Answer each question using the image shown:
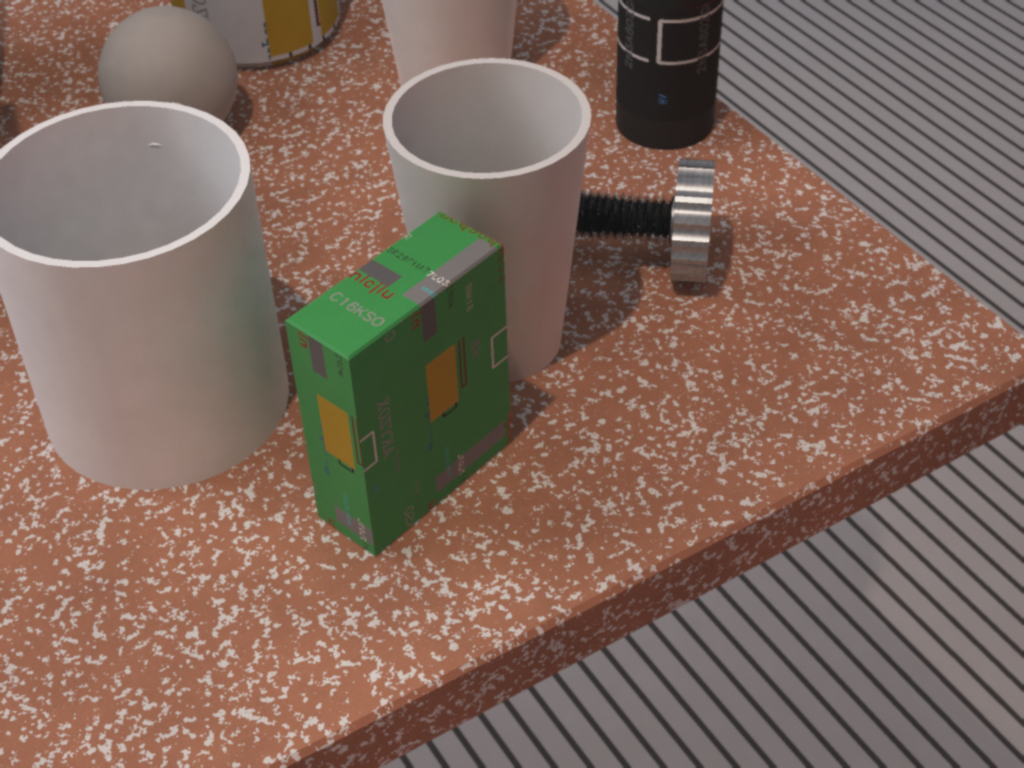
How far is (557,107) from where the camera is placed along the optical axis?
0.558 m

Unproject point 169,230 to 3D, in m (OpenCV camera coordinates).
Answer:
(-0.127, -0.057, 0.586)

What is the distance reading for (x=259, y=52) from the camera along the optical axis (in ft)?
2.417

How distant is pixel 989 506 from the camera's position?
1649mm

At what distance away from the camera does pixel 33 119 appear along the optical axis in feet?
2.371

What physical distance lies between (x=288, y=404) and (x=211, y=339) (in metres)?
0.069

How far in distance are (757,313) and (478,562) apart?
0.162 meters

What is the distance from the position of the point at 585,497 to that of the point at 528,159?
0.127 metres

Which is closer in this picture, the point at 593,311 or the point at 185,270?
the point at 185,270

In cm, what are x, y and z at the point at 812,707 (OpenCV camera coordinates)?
(28.1, 30.3, 147.8)

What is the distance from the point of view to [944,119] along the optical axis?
2145 mm

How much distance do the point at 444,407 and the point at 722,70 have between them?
1809 mm

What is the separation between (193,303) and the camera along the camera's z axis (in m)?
0.508

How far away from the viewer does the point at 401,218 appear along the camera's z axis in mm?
663

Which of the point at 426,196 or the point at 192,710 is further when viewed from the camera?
the point at 426,196

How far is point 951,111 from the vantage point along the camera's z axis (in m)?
2.158

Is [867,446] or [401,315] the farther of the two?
[867,446]
